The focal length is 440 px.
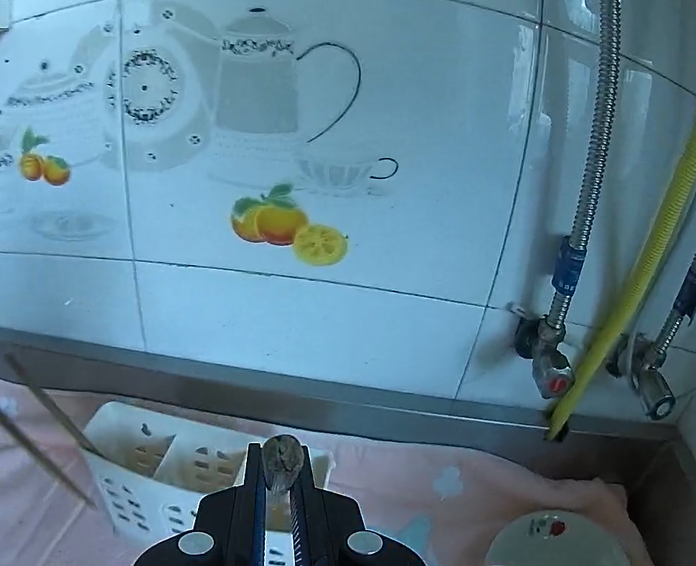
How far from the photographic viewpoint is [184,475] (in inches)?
12.76

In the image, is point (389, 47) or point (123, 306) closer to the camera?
point (389, 47)

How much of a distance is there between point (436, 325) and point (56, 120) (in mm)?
399

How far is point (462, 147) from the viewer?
33.0 cm

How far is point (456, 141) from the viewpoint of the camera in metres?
0.328

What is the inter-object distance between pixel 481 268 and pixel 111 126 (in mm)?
342

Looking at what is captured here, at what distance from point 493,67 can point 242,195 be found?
0.751 ft

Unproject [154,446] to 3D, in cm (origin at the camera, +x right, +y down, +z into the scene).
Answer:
(-16.4, 13.8, 33.3)

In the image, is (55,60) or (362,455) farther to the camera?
(362,455)

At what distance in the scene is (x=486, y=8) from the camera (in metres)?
0.278

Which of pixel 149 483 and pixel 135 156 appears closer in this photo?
pixel 149 483

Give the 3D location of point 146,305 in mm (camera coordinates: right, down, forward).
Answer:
(-200, 19, 407)

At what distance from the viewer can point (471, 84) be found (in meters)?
0.307

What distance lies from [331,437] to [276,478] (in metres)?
0.337

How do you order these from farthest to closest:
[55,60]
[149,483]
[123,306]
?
[123,306] → [55,60] → [149,483]

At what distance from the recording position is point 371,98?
317mm

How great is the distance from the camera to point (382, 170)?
34.2 cm

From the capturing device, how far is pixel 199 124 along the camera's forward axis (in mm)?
328

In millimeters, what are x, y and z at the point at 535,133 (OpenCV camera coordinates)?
(153, -122, 319)

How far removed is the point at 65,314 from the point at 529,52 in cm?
51.9

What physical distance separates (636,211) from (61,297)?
0.581 metres

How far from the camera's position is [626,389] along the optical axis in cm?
41.5

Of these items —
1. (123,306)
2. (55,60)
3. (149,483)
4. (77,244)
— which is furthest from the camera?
(123,306)
